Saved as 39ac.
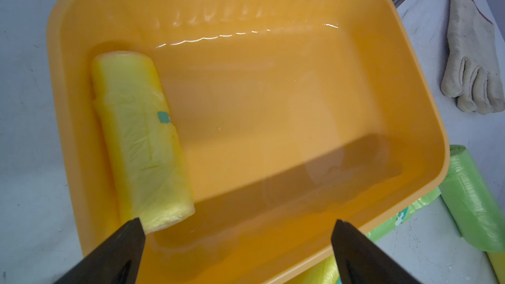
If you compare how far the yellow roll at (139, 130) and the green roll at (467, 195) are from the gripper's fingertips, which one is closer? yellow roll
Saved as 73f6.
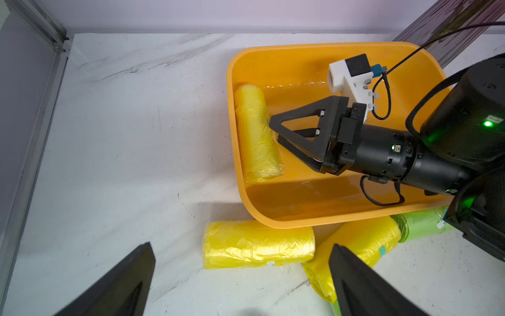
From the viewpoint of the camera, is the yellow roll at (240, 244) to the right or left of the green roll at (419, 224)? left
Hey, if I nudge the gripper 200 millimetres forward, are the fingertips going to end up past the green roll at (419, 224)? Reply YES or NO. YES
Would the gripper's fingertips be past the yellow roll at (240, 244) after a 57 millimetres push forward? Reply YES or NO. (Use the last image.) NO
